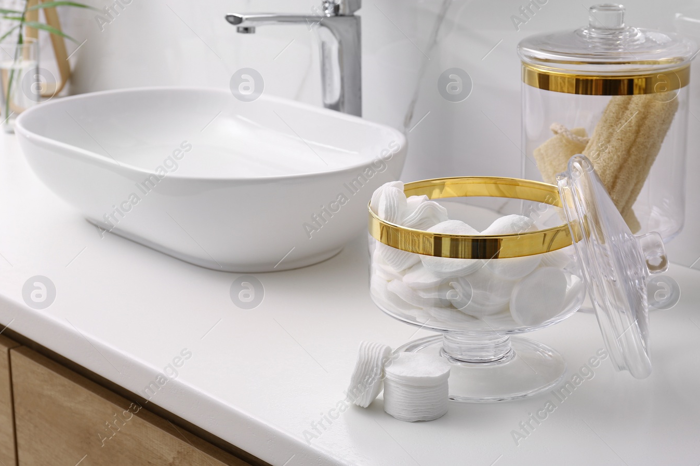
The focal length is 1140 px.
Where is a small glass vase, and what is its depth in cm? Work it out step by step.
Position in the image: (17, 78)
Opposite edges: (12, 132), (22, 39)
Size in the image = sqrt((22 - 12)^2 + (132 - 39)^2) = 94 px
Actual size: about 15.1 cm
Distance = focal length * actual size / size in the image = 1140 * 15.1 / 94 = 183.1 cm
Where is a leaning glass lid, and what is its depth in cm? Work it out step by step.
Position in the image: (611, 264)
Opposite edges: (578, 154), (646, 375)
Size in the image = sqrt((646 - 578)^2 + (375 - 154)^2) = 231 px
Actual size: about 19.1 cm
Distance = focal length * actual size / size in the image = 1140 * 19.1 / 231 = 94.3 cm
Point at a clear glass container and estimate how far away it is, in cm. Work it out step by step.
Position in the image: (513, 279)
Opposite edges: (371, 277), (663, 269)
Size in the image = sqrt((663 - 371)^2 + (277 - 269)^2) = 292 px
Actual size: about 24.3 cm
Distance = focal length * actual size / size in the image = 1140 * 24.3 / 292 = 94.9 cm
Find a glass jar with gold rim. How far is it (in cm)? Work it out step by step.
Position in the image: (611, 112)
Opposite edges: (568, 31), (675, 233)
Size in the image = sqrt((675 - 568)^2 + (233 - 31)^2) = 229 px
Actual size: about 22.4 cm
Distance = focal length * actual size / size in the image = 1140 * 22.4 / 229 = 111.5 cm
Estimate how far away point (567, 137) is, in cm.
114.9
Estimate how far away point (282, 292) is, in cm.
118.9
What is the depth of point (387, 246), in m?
0.975
